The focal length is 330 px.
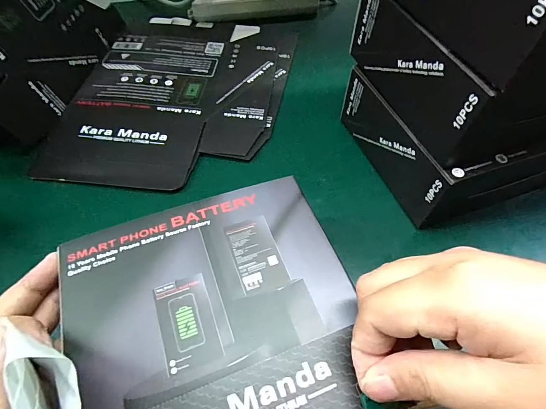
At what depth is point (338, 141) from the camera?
364 mm

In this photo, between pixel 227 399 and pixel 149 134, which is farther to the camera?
pixel 149 134

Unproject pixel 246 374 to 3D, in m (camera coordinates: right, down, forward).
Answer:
(-0.013, 0.085, 0.166)

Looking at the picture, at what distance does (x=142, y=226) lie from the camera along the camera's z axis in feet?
0.69

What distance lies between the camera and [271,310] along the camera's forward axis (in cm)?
18.4

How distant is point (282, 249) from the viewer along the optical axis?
205 mm

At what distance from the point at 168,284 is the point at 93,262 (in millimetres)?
48

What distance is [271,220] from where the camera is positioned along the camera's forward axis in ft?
0.71

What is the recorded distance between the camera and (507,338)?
0.10m

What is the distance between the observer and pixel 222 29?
0.47 metres

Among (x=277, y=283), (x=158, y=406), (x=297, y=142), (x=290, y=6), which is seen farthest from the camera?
(x=290, y=6)

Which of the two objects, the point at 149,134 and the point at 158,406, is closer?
the point at 158,406

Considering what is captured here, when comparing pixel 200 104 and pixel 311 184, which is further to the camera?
pixel 200 104

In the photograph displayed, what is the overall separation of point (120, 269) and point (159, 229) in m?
0.03

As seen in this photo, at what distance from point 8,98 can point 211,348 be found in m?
0.32

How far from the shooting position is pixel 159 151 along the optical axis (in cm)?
33.8

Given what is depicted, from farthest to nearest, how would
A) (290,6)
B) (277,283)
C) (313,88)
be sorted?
(290,6) → (313,88) → (277,283)

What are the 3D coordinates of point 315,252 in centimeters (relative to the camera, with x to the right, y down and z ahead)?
(2.7, 3.0, 20.6)

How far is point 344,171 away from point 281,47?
0.709ft

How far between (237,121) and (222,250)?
0.658ft

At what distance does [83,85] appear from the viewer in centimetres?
39.9

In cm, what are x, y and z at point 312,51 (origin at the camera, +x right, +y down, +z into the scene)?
(5.4, -21.0, 45.5)
